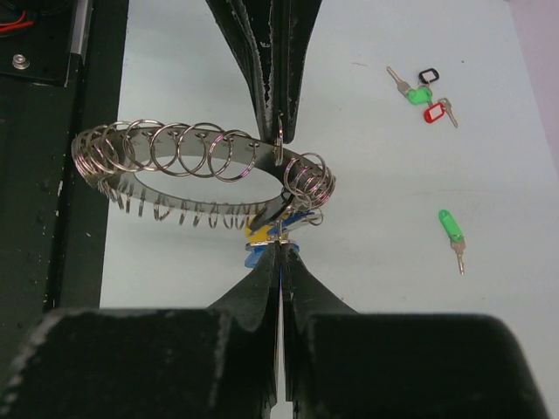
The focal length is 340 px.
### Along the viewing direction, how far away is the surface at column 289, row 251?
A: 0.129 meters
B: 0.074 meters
A

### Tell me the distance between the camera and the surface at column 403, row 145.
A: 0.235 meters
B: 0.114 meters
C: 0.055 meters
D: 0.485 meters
D

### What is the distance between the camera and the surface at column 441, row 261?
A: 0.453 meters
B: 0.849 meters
A

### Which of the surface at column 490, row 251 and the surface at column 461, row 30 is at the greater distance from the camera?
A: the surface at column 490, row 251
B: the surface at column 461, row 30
B

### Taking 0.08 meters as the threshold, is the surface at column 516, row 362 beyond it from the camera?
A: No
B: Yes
A

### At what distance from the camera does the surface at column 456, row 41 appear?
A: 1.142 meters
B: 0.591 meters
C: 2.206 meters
B

